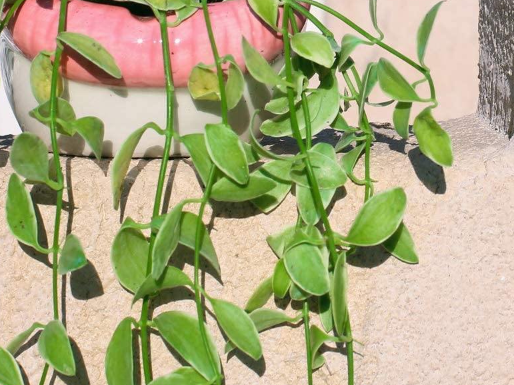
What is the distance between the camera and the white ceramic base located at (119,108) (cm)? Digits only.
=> 56.0
